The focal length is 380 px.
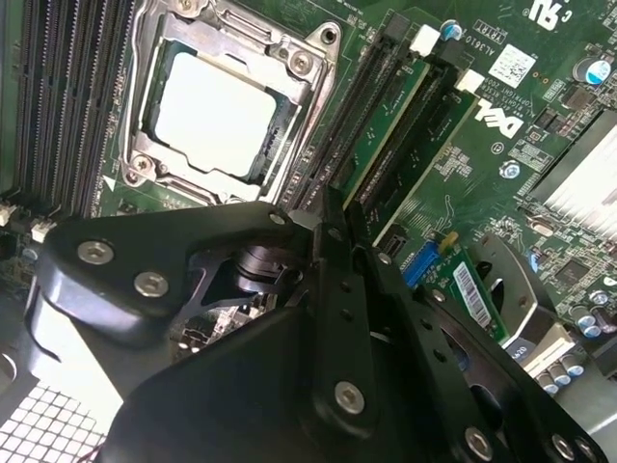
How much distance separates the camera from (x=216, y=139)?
16.0cm

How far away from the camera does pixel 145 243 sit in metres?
0.082

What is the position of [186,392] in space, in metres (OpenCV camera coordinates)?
(-0.019, 0.026, 0.061)

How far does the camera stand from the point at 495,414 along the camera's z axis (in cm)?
9.4

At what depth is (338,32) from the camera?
0.461 ft

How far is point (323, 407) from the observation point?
0.201 ft

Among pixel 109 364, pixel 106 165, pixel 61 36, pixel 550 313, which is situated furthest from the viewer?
pixel 106 165

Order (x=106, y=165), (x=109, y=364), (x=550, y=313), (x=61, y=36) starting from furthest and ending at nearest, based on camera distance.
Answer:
(x=106, y=165), (x=61, y=36), (x=550, y=313), (x=109, y=364)

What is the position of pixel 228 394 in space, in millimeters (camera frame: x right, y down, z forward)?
(-13, 28, 64)

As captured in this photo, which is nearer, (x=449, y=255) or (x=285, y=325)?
(x=285, y=325)

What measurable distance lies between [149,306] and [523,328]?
10.9 centimetres

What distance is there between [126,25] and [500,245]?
6.51 inches

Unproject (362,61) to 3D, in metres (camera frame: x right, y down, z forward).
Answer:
(0.021, -0.064, 0.145)

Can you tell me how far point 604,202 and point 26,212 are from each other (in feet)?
0.841

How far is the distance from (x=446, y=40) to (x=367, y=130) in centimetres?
4.4

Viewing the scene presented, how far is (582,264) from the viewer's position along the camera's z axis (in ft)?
0.597

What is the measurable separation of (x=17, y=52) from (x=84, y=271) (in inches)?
5.55

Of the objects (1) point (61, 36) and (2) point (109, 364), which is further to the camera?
(1) point (61, 36)

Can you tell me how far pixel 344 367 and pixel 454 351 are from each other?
0.172 ft

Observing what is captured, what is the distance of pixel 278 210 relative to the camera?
12.4cm

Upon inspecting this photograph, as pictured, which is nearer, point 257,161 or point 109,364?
point 109,364

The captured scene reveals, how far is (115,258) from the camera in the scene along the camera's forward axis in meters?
0.075

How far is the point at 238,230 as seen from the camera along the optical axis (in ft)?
0.339
